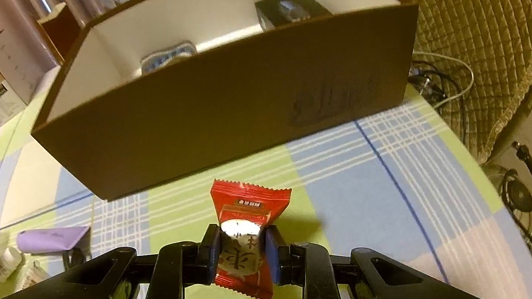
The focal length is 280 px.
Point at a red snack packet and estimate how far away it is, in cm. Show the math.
Location: (246, 208)
Edge pixels: (232, 289), (252, 184)
Apparent span = sqrt((252 - 232)^2 + (289 - 184)^2) = 107 px
Physical span ≈ 5.7 cm
Depth = focal length * physical span / apparent span = 280 * 5.7 / 107 = 14.9 cm
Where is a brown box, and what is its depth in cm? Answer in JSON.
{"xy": [124, 132], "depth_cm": 21.5}
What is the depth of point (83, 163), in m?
0.23
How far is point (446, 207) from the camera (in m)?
0.19
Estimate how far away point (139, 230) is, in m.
0.26
